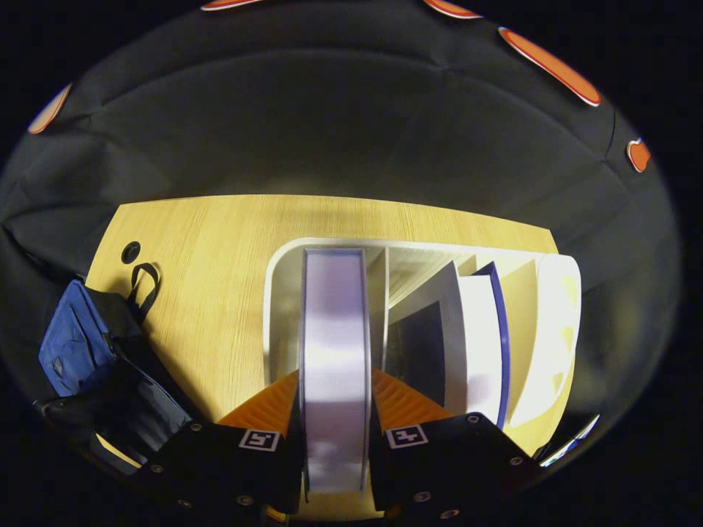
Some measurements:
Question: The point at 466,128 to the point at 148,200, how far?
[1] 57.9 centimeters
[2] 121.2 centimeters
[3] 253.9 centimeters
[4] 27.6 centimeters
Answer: 1

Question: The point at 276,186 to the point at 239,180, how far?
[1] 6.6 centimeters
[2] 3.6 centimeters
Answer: 1

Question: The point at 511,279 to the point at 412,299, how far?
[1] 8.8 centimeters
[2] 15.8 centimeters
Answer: 2

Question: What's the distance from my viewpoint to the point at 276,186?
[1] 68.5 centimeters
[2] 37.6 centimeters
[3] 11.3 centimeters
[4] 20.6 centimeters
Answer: 2

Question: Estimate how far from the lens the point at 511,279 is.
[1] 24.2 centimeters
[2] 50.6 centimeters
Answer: 1

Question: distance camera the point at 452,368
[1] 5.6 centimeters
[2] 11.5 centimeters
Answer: 2

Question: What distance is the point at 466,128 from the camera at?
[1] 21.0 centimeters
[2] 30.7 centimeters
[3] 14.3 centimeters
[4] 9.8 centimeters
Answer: 1

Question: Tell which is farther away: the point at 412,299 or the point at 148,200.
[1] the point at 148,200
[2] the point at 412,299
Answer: 1

